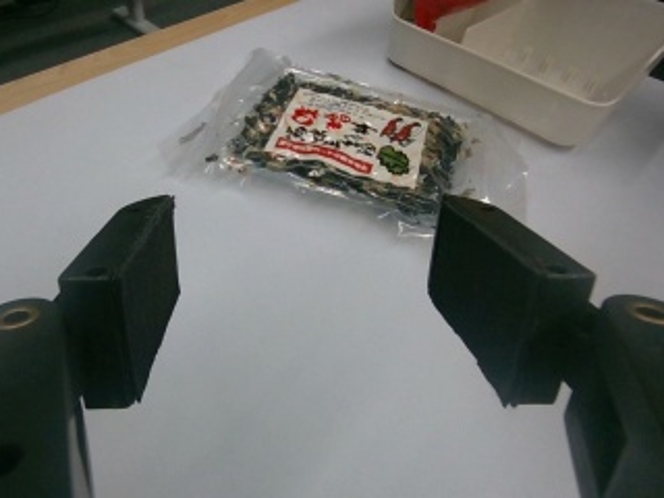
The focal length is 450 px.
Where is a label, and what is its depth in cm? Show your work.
Pixel: (335, 129)
Opposite edges: (284, 119), (420, 155)
Apparent size = sqrt((420 - 284)^2 + (155 - 119)^2) = 141 px
Actual size ≈ 11.6 cm
Depth = focal length * actual size / apparent size = 450 * 11.6 / 141 = 37.0 cm
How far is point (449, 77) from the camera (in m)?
0.439
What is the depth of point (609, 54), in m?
0.447
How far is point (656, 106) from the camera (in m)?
0.472
